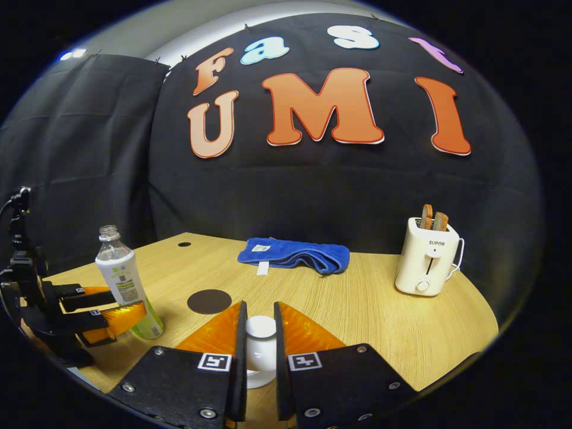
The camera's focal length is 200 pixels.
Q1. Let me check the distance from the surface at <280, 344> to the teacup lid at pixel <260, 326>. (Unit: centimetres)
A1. The distance is about 2.8 centimetres.

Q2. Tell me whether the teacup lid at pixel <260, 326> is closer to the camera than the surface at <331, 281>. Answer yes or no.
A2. Yes.

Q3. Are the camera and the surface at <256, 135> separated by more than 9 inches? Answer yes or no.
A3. Yes.

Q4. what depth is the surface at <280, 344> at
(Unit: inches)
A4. Approximately 3.3 inches.

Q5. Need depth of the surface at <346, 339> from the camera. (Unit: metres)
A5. It's roughly 0.223 metres from the lens.

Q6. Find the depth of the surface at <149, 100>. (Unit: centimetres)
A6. The surface at <149, 100> sits about 77.6 centimetres away.

